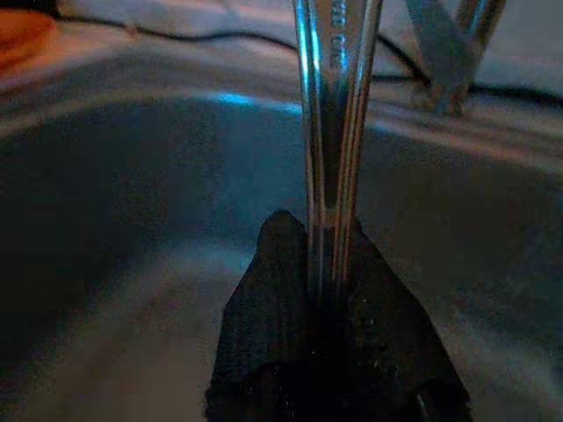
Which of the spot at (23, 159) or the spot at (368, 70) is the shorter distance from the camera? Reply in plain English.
The spot at (368, 70) is closest.
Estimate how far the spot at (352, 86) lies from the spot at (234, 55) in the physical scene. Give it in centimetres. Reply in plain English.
Roughly 28.2 cm in a straight line.
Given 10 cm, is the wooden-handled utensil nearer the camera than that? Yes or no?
This image doesn't seem to have a wooden-handled utensil in it.
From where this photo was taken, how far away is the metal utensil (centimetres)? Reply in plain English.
Maybe 6.3 cm.
